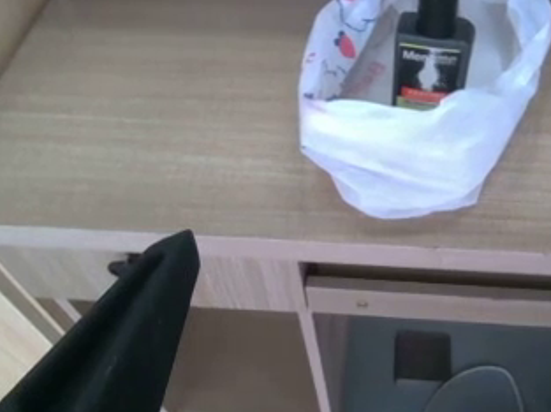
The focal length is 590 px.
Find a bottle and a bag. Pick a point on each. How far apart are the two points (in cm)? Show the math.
Bottle: at (433, 32), depth ≈ 44.6 cm
Bag: at (407, 157), depth ≈ 42.8 cm
Offset across the image ≈ 10.2 cm
Depth offset = 44.6 - 42.8 = 1.8 cm
Total distance = √(offset across the image² + depth offset²) = √(10.2² + 1.8²) = 10.4 cm
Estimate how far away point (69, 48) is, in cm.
59.8
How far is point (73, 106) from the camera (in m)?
0.549
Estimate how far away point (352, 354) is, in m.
1.178
